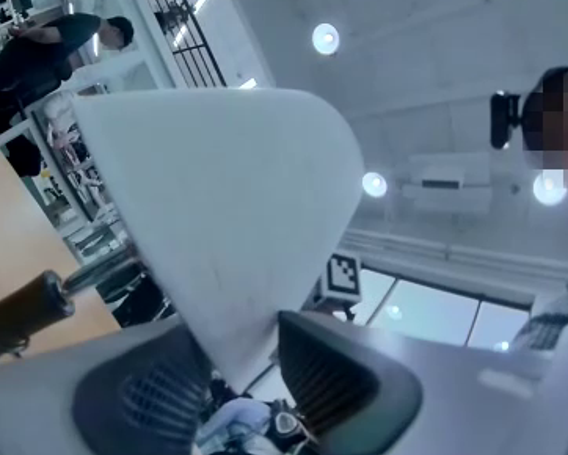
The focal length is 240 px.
**The spot at pixel 394,239: more than 7.4 m from the lens or not? (yes/no)**
no

**Could you check which is nearer to the camera, the spot at pixel 435,110 or the spot at pixel 295,74?**
the spot at pixel 435,110

**Is the spot at pixel 151,240 more remote from the camera than the spot at pixel 98,243? (yes/no)**
no

**From the camera, how far is the spot at pixel 374,239, in m? Round it.**
roughly 4.8 m

**Determine whether the spot at pixel 276,80 is positioned at a distance of less than 2.2 m from the camera. (yes/no)**
no

**What's the spatial distance between the spot at pixel 435,110 and the spot at pixel 374,239, in m? Round it.**
roughly 2.6 m

